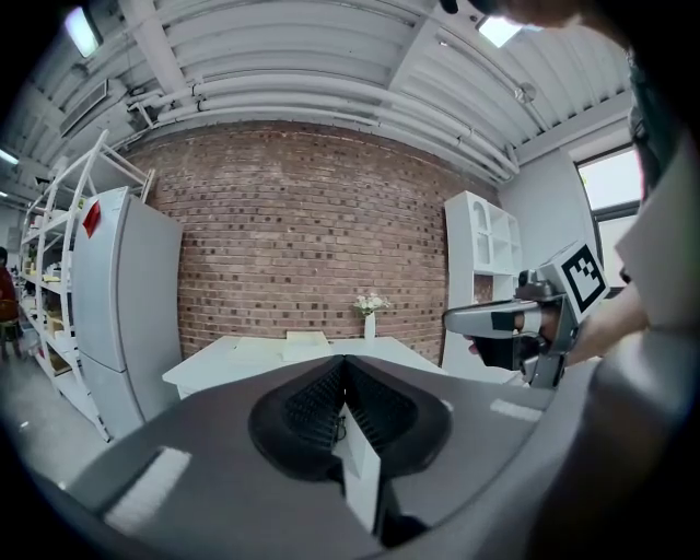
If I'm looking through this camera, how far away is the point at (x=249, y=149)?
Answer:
1014 mm
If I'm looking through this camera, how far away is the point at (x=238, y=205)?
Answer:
999 mm
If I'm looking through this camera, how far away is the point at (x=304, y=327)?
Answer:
1088 mm
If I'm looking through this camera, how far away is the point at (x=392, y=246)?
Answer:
1268 mm
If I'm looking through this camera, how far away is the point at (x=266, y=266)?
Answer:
1041 mm
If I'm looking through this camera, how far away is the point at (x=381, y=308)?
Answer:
1226 mm
